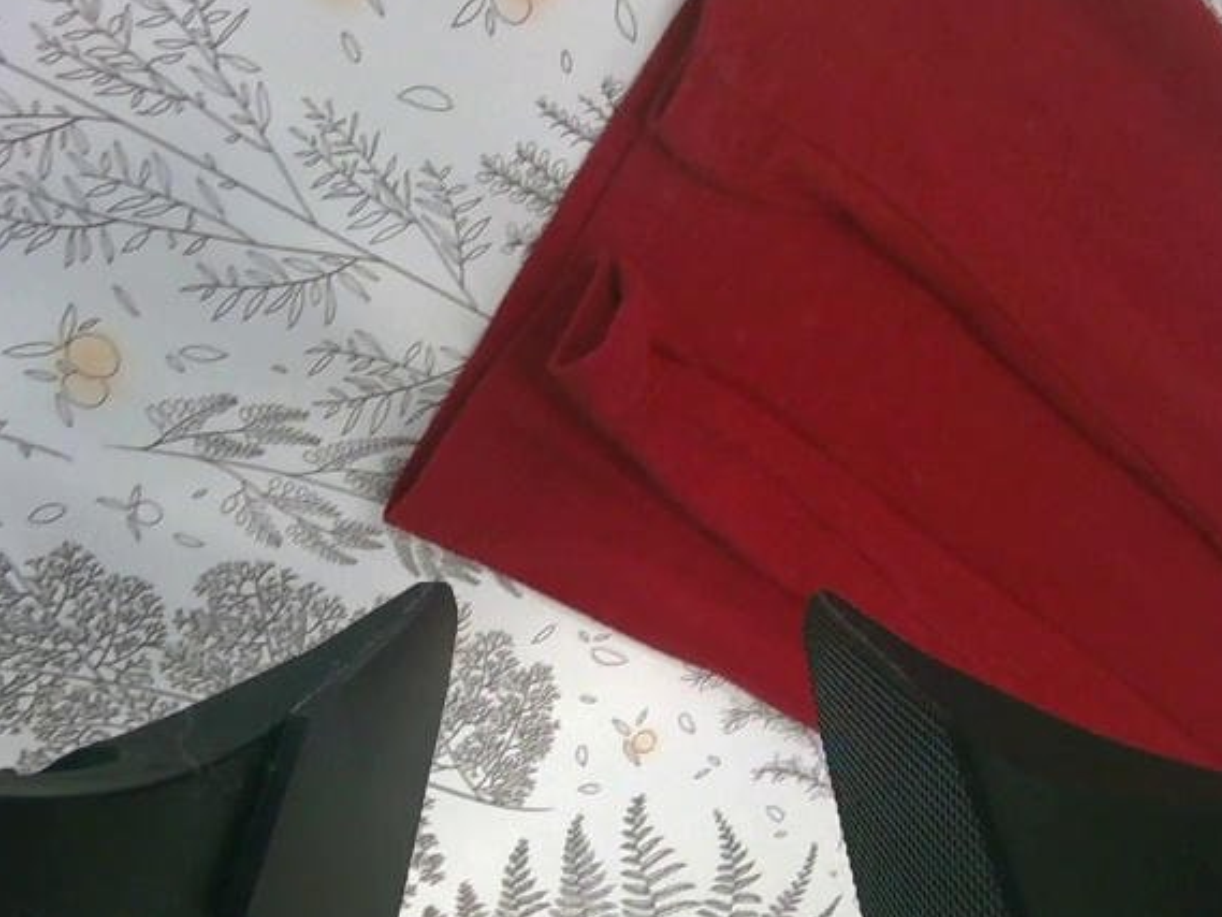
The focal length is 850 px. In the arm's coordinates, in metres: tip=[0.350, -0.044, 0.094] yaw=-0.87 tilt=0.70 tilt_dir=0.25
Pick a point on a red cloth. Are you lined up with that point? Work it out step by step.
Red cloth: pixel (935, 323)
Going straight down, the gripper lands at: (533, 511)
Offset right in the picture ≈ 0.120 m
Offset up in the picture ≈ 0.044 m
Picture right, in the arm's axes = (cos(yaw), sin(yaw)) = (cos(-0.87), sin(-0.87)) = (0.645, -0.764)
Picture up, in the arm's axes = (-sin(yaw), cos(yaw)) = (0.764, 0.645)
Move = offset right × picture right + offset up × picture up = 0.120 × (0.645, -0.764) + 0.044 × (0.764, 0.645) = (0.111, -0.063) m
Goal = tip + move = (0.350, -0.044) + (0.111, -0.063) = (0.461, -0.107) m
Distance to move = √(0.111² + (-0.063)²) = 0.128 m
Lined up (within 0.02 m)? 0.128 ≥ 0.02, so no
